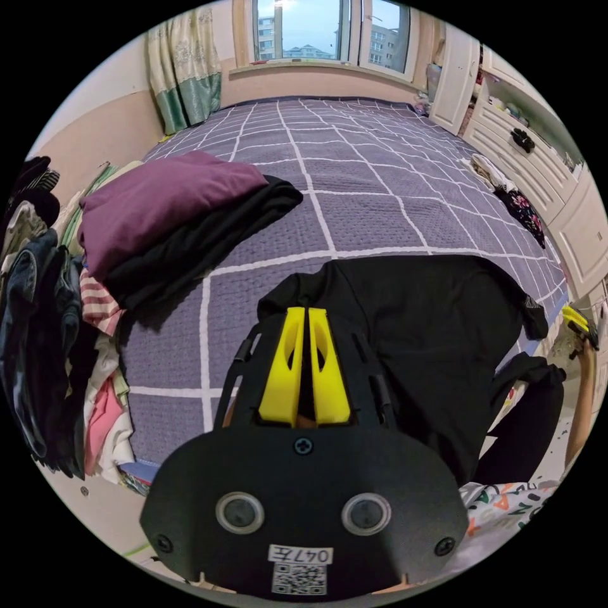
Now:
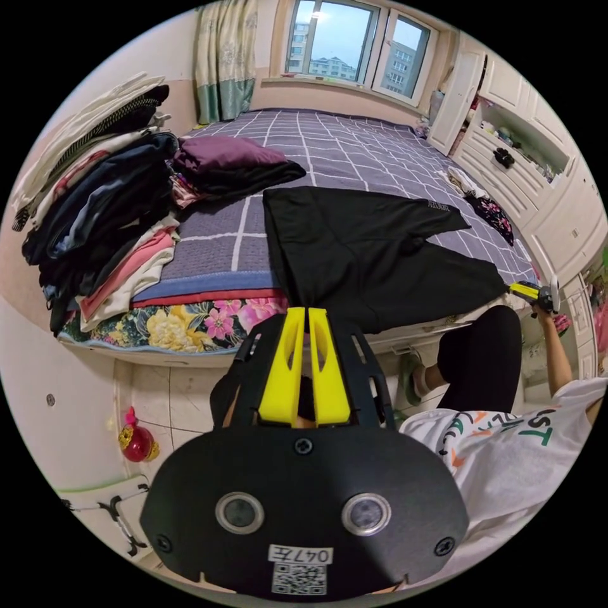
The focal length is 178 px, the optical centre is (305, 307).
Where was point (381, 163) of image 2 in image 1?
[401, 156]
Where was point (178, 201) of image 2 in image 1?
[101, 324]
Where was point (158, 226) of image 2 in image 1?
[91, 392]
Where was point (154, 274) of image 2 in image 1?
[124, 455]
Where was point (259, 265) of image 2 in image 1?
hidden
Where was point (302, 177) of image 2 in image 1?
[297, 205]
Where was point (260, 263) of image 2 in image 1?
hidden
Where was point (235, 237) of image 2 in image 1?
[200, 401]
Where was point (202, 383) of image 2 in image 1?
hidden
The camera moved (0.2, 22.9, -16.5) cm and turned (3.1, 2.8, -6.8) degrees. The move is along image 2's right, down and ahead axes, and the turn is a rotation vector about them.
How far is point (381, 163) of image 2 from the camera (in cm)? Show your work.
In image 1: (401, 156)
Lens distortion: too large to triangulate
Depth ≈ 62.2 cm
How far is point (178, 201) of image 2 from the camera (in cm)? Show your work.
In image 1: (101, 324)
Lens distortion: too large to triangulate
Depth ≈ 28.8 cm
